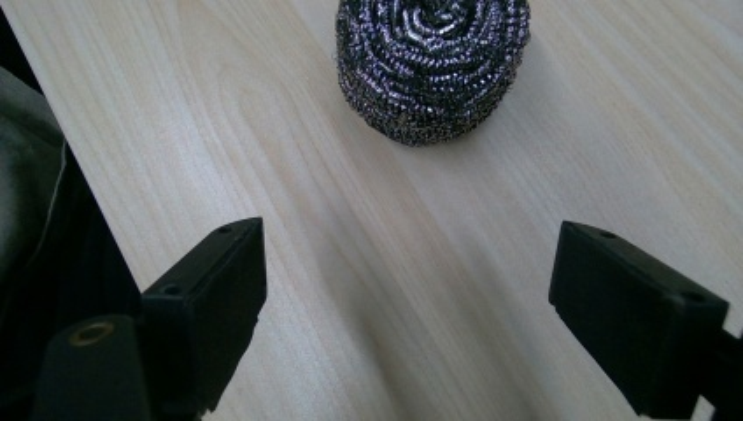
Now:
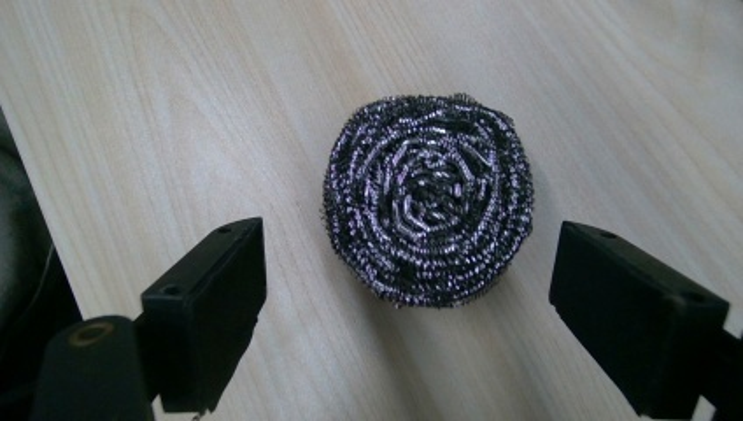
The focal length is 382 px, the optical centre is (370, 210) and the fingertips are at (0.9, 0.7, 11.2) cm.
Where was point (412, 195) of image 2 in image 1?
[420, 6]
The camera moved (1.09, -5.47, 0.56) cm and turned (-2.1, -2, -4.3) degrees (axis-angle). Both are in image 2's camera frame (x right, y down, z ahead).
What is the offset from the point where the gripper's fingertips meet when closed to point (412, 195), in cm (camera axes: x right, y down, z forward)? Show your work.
Same point in image 1: (420, 6)
Lens distortion: small
Without the rotation = (420, 6) rotated by (2.1, 2, 4.3) degrees = (451, -9)
Shift in y = -9 - 195 = -204 px
Pixels from centre = -9 - 210 = -219 px
Depth = (focal length · move down - pixels from centre · move ahead) / shift = (382 · (-5.47) - (-219) · 0.56) / (-204) = (-2089.54 - (-122.64)) / (-204) = -1966.9 / (-204) = 9.6 cm
Right of the camera = (x - centre x) · depth / focal length = (412 - 370) · 9.6 / 382 = 1.1 cm
Down from the camera = (y - centre y) · depth / focal length = (195 - 210) · 9.6 / 382 = -0.4 cm
From the fingertips = (right, down, depth) - fingertips = (1.1, -0.4, 9.6) - (0.9, 0.7, 11.2) = (0.2, -1.1, -1.6) cm
Between the fingers? maybe
